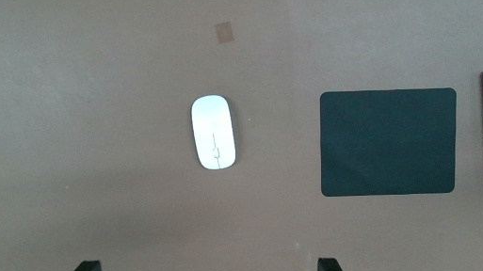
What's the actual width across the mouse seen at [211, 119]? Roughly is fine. Approximately 0.06 metres.
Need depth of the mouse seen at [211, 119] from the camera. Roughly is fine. Approximately 0.55 metres.
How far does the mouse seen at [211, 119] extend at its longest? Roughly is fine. Approximately 0.11 metres.
